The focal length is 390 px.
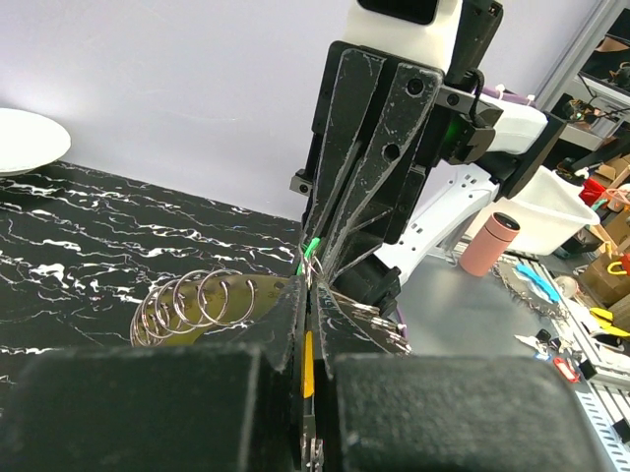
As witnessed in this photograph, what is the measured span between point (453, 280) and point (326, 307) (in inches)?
29.30

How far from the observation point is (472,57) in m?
0.251

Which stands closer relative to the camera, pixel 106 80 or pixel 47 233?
pixel 47 233

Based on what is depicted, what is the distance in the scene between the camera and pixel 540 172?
1095 millimetres

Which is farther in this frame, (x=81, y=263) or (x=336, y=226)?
(x=81, y=263)

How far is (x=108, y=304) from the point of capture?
0.515 metres

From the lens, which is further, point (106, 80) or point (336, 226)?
point (106, 80)

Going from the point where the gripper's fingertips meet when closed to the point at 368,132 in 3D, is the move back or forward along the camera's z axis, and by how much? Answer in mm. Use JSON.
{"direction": "forward", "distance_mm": 49}

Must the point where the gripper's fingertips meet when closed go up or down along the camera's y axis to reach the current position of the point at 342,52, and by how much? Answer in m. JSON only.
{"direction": "up", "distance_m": 0.113}

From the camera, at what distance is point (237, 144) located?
0.751 meters

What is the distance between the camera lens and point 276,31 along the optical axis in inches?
24.74

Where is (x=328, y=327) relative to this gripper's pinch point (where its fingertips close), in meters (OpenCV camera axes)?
(0.005, 0.002, -0.055)

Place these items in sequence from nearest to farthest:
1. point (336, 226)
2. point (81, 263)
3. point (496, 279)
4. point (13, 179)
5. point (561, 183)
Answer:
point (336, 226), point (81, 263), point (13, 179), point (496, 279), point (561, 183)

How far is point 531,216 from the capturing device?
0.865 metres

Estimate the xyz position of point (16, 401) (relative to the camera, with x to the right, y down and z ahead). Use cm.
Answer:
(-2.5, 1.4, 3.2)

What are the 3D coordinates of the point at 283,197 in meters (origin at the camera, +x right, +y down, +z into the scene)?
(-0.071, -0.091, 0.821)

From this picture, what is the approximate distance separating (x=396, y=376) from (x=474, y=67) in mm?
290

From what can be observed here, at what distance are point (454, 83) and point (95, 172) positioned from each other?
0.684 metres

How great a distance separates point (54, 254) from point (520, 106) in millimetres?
647

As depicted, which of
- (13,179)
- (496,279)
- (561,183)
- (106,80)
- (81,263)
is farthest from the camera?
(561,183)

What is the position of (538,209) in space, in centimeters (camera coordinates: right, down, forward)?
(49.7, -6.6, 85.0)

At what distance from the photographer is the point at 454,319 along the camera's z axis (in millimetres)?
707

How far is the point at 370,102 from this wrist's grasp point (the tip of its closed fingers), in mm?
102

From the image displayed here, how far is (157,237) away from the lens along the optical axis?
636 millimetres

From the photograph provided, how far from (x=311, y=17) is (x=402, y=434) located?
69.1 centimetres

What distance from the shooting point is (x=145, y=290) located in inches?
21.68

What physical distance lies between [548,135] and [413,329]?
1.172 ft
